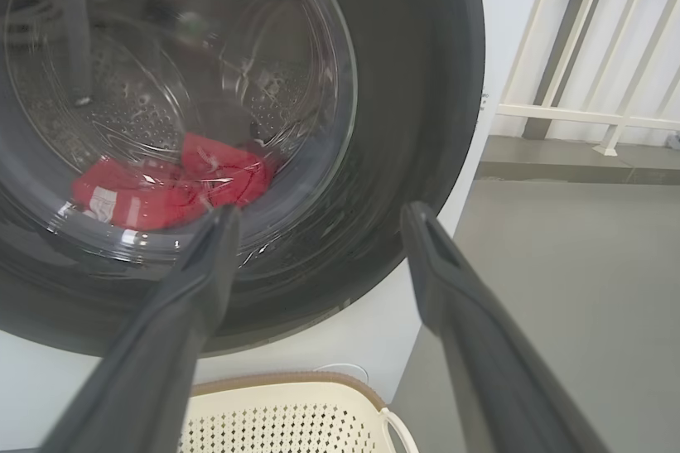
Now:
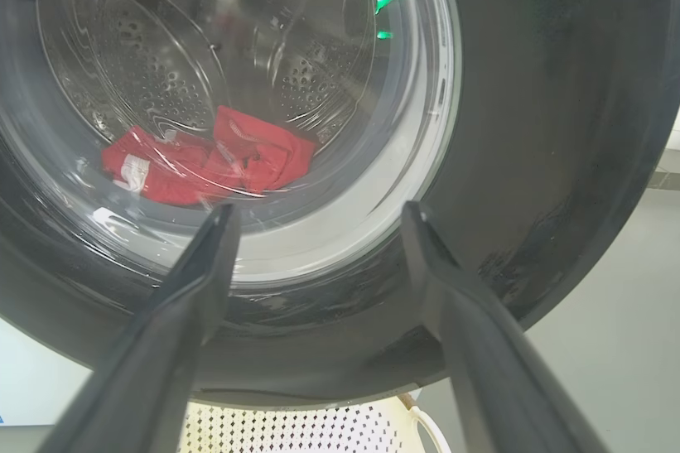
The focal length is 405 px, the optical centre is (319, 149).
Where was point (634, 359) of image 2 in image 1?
[603, 350]
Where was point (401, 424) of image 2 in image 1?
[373, 426]
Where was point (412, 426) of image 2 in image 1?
[383, 428]
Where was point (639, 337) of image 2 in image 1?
[608, 328]
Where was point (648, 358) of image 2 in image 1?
[616, 348]
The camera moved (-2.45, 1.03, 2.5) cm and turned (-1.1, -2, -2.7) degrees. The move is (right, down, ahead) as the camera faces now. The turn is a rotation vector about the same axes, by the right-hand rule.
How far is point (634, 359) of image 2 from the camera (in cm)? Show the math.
Match in image 1: (603, 350)
Lens distortion: too large to triangulate
Depth ~ 67.8 cm
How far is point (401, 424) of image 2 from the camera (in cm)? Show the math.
Match in image 1: (373, 426)
Lens distortion: small
Corrected for the turn = (373, 426) rotated by (1.1, 2, 2.7) degrees = (374, 419)
Disparity in x = 374 - 401 = -27 px
Pixels from centre = 374 - 319 = 55 px
Depth = (focal length * move right - pixels from centre * move ahead) / disparity = (405 * (-2.45) - 55 * 2.5) / (-27) = (-992.25 - 137.5) / (-27) = -1129.75 / (-27) = 41.8 cm
